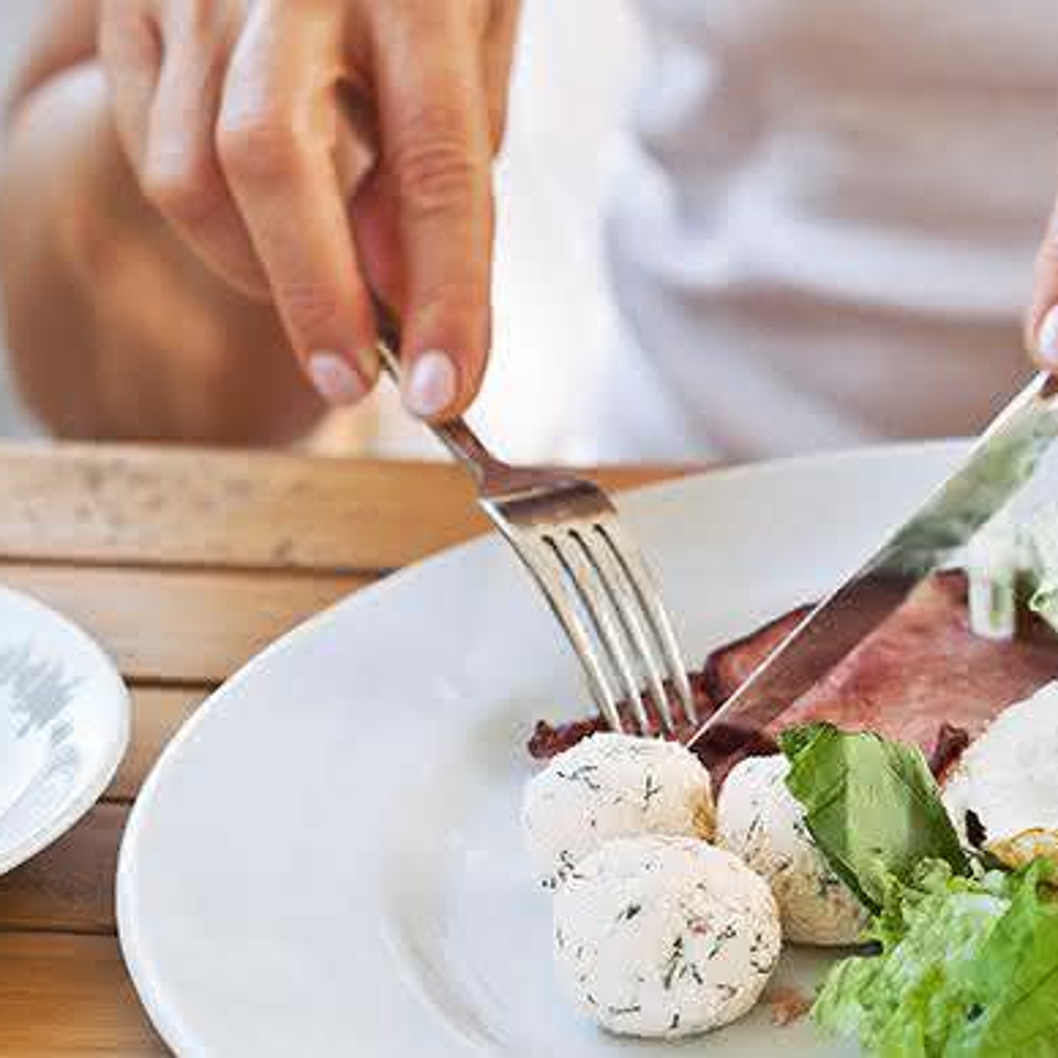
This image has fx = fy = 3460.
distance from camera to the slice of ham at (x=884, y=677):
23.0 inches.
width of the white cheese ball at (x=663, y=936):
1.3 inches.
